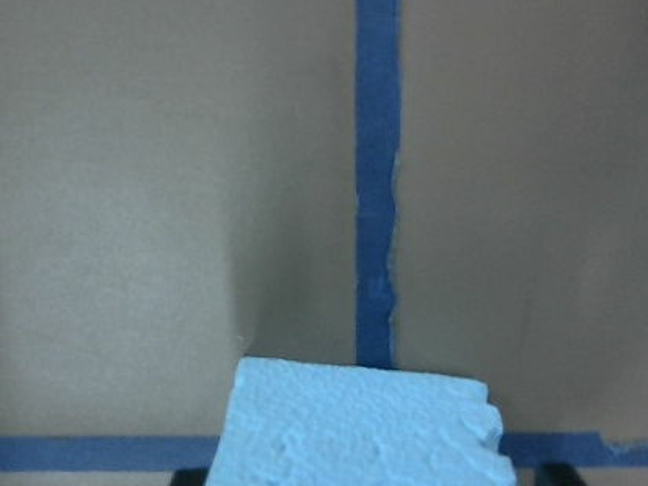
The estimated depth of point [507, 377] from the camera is 0.18 m.
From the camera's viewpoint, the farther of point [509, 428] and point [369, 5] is point [509, 428].
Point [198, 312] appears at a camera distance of 0.17 m.
